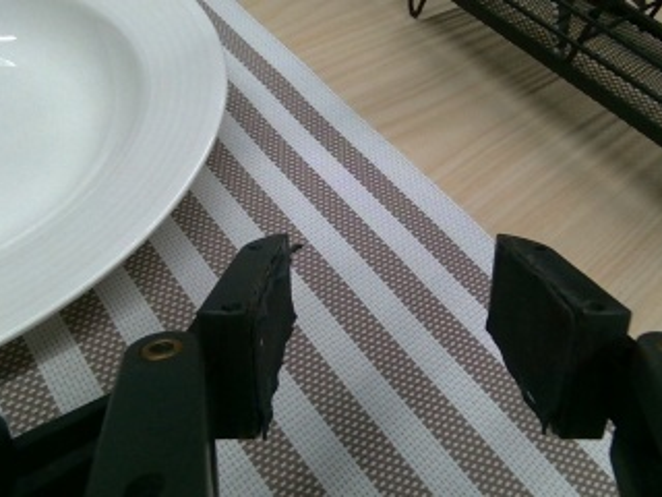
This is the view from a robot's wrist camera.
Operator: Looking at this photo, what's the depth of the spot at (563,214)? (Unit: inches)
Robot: 7.2 in
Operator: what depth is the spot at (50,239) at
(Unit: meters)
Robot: 0.126 m
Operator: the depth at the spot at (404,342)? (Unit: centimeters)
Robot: 14.7 cm
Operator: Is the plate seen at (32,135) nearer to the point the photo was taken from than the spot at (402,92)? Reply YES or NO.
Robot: YES
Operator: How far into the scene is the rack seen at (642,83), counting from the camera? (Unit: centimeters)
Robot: 18.0 cm
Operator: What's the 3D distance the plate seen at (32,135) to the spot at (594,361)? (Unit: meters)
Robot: 0.197 m
